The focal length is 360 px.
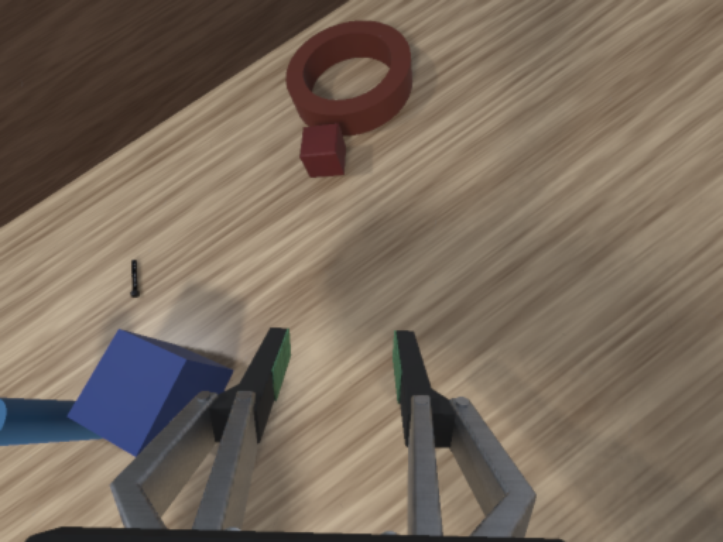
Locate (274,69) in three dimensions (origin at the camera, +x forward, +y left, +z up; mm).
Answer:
(355, 85, 196)

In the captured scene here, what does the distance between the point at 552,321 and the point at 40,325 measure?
38.4cm

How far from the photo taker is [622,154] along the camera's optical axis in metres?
0.255

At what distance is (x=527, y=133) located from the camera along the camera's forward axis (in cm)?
27.6

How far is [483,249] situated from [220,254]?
198 millimetres

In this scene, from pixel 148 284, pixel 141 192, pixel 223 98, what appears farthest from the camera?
pixel 223 98

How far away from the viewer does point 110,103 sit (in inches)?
21.68

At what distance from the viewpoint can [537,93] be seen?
0.942 ft

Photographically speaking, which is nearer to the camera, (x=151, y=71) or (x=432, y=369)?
(x=432, y=369)

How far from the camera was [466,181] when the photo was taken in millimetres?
270

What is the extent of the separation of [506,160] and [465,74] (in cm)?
9.4

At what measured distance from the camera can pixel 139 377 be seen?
20.3 centimetres

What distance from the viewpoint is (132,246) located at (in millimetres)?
307

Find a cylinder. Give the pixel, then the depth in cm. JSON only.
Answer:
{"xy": [38, 422], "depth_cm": 20.2}

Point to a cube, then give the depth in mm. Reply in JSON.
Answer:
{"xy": [143, 388], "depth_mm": 200}

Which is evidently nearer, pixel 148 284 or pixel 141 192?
pixel 148 284

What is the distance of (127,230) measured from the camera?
314 mm

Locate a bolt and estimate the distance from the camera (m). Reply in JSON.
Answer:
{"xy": [134, 280], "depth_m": 0.288}

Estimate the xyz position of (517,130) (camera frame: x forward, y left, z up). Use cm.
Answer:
(27.8, -11.9, 10.7)

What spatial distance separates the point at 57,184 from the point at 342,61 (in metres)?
0.543
